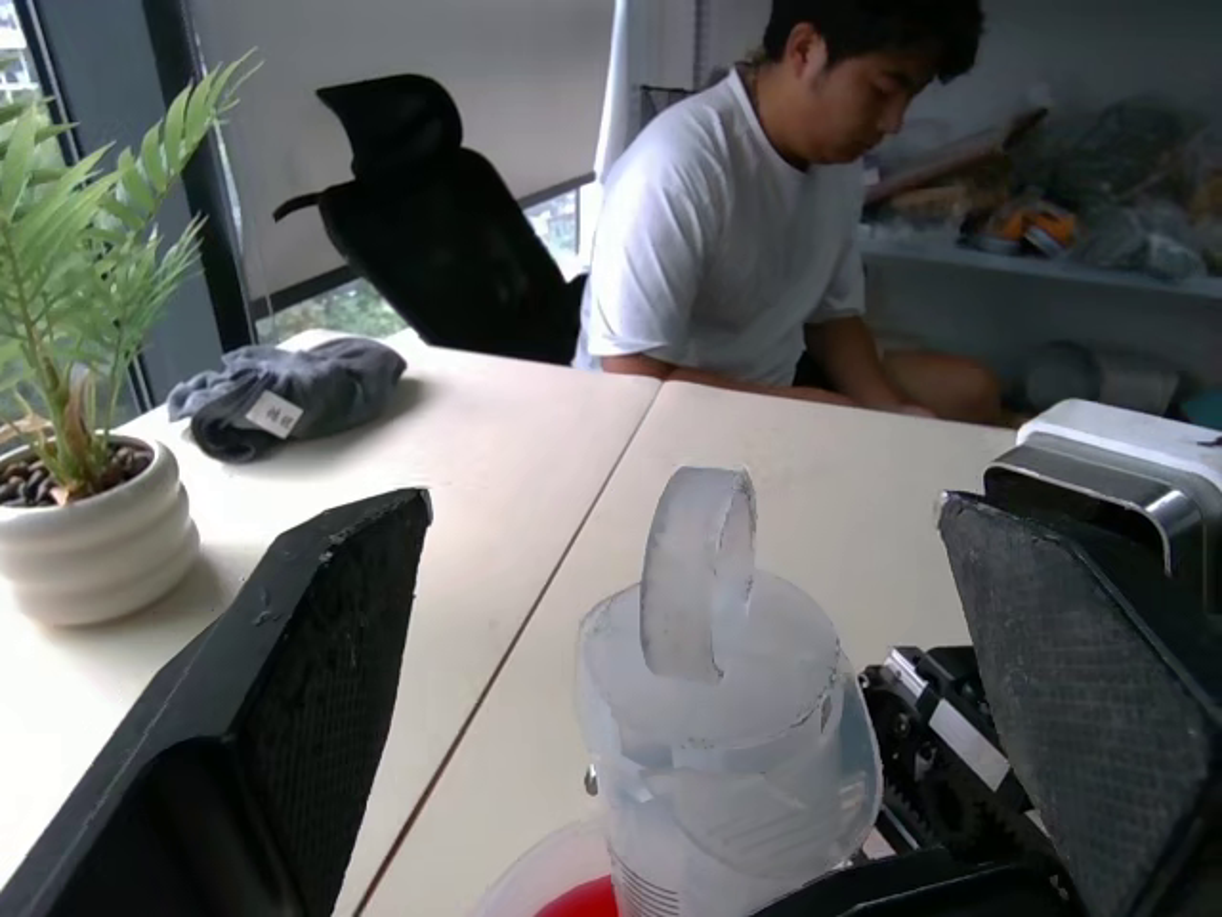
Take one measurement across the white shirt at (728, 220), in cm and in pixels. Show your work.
Real span ≈ 36.3 cm
Edge pixels: (715, 370), (741, 79)
Apparent span = √((741 - 715)² + (370 - 79)²) = 292 px
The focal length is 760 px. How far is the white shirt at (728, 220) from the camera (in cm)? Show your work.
Depth = focal length · real span / apparent span = 760 · 36.3 / 292 = 94.5 cm
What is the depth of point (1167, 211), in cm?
132.2
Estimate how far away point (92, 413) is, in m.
0.378
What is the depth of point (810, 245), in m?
1.024
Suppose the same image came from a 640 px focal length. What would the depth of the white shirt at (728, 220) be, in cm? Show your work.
Depth = focal length · real span / apparent span = 640 · 36.3 / 292 = 79.6 cm
